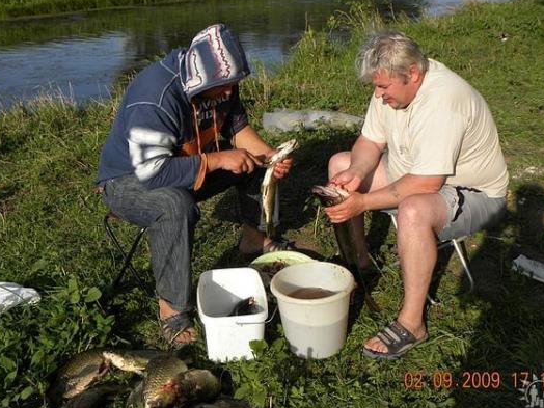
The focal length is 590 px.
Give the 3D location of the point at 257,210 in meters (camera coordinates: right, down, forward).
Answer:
(-0.09, 0.04, 3.63)

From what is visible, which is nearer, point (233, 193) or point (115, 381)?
point (115, 381)

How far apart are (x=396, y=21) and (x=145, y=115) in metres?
9.67

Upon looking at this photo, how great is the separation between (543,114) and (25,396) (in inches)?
214

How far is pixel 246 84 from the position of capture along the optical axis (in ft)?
23.7

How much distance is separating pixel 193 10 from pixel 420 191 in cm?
1899

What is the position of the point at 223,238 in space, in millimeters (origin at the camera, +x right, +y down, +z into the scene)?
(-332, 236, 4094)

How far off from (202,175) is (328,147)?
2.54 meters

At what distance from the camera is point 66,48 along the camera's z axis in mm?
14507

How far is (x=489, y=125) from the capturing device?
2.83 metres

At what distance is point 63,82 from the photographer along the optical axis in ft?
36.7

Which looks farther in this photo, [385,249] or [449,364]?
[385,249]

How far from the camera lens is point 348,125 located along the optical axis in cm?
571

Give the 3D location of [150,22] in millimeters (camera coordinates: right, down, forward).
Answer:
(-3735, -5567, 18127)

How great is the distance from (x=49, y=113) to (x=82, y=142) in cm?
115

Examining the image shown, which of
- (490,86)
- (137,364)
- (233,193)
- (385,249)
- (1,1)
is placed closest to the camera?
(137,364)

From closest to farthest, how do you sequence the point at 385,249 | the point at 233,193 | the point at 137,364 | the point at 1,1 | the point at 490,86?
the point at 137,364, the point at 385,249, the point at 233,193, the point at 490,86, the point at 1,1

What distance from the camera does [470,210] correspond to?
2.82m

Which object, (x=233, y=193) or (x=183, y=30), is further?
(x=183, y=30)

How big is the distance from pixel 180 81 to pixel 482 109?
1.46 m

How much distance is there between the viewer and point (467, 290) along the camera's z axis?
330 cm

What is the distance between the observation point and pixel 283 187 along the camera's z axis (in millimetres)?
4853

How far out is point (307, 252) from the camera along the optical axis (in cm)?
388
